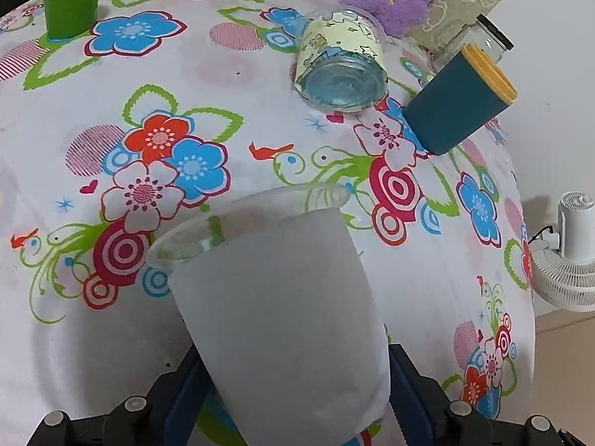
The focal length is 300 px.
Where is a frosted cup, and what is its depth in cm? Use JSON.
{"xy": [269, 284], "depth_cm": 7.7}
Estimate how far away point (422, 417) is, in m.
0.071
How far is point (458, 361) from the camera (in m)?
0.182
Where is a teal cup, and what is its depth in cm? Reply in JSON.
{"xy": [469, 92], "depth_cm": 18.6}
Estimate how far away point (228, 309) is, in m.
0.079
